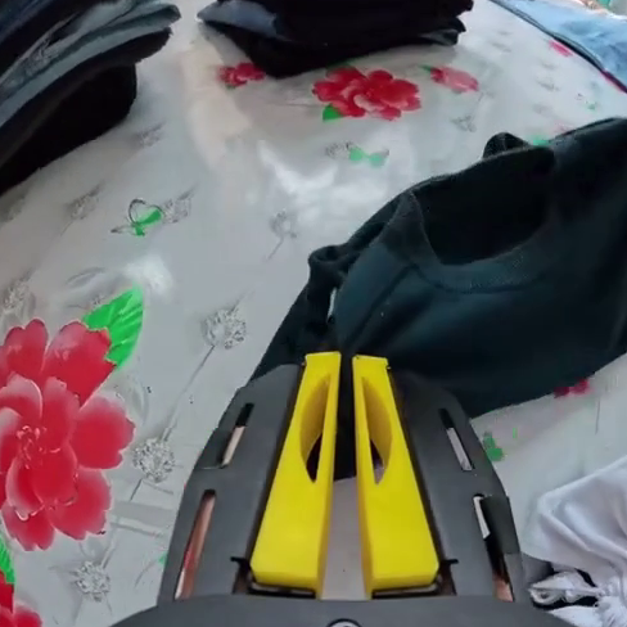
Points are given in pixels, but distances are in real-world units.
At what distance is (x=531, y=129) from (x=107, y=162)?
2.122 ft

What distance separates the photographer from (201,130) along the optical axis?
45.4 cm

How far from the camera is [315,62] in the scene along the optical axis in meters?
0.510

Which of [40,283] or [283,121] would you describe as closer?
[40,283]

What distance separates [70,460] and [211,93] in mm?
519

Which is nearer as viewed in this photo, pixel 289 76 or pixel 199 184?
pixel 199 184

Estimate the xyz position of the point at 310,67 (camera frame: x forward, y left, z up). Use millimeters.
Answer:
(513, 14, 396)

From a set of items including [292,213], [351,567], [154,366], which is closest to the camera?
[351,567]

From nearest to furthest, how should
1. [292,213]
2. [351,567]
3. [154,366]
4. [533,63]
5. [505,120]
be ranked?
[351,567] → [154,366] → [292,213] → [505,120] → [533,63]

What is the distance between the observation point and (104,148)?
443 millimetres

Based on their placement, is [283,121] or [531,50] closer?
[283,121]

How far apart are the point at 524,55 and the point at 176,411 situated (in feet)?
3.204

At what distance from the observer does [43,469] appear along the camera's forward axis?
0.270m

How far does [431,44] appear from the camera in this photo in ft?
1.954

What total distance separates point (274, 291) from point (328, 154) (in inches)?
8.01

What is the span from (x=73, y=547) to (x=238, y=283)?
29.8 cm

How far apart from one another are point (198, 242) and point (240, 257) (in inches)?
2.04

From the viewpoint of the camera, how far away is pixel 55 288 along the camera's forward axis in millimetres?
348

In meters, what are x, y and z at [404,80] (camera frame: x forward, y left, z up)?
(0.524, -0.139, 0.391)

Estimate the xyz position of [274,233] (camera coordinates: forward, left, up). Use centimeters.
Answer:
(38.0, 4.2, 8.5)

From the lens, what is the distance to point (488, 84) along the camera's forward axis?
1.793 ft

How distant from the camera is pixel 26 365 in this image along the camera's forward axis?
31.1 centimetres

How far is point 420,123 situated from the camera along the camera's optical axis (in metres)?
0.473
